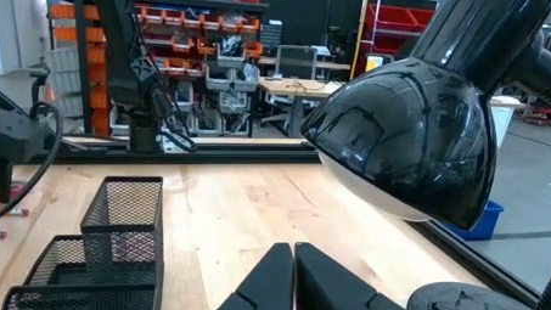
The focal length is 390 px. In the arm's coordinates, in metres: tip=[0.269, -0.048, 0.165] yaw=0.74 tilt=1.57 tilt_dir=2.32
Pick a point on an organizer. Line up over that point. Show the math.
Organizer: at (122, 231)
Where the gripper would land: below the picture
Offset right in the picture: about -0.104 m
Offset up in the picture: about 0.171 m
Picture right, in the arm's axes = (cos(yaw), sin(yaw)) = (cos(0.74), sin(0.74)) = (0.738, 0.674)
Picture up, in the arm's axes = (-sin(yaw), cos(yaw)) = (-0.674, 0.738)
Move = offset right * picture right + offset up * picture up = -0.104 * (0.738, 0.674) + 0.171 * (-0.674, 0.738) = (-0.192, 0.056) m
Target = tip + move = (0.269, -0.048) + (-0.192, 0.056) = (0.077, 0.008) m
Distance to move = sqrt((-0.192)^2 + 0.056^2) = 0.200 m
Lined up before moving (within 0.02 m)? 0.200 >= 0.02, so no
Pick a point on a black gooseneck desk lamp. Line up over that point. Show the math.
Black gooseneck desk lamp: at (400, 129)
Where the gripper would land: below the picture
Offset right in the picture: about 0.073 m
Offset up in the picture: about 0.128 m
Picture right, in the arm's axes = (cos(yaw), sin(yaw)) = (cos(0.74), sin(0.74)) = (0.738, 0.674)
Picture up, in the arm's axes = (-sin(yaw), cos(yaw)) = (-0.674, 0.738)
Move = offset right * picture right + offset up * picture up = 0.073 * (0.738, 0.674) + 0.128 * (-0.674, 0.738) = (-0.032, 0.144) m
Target = tip + move = (0.269, -0.048) + (-0.032, 0.144) = (0.237, 0.096) m
Distance to move = sqrt((-0.032)^2 + 0.144^2) = 0.148 m
Lined up before moving (within 0.02 m)? 0.148 >= 0.02, so no
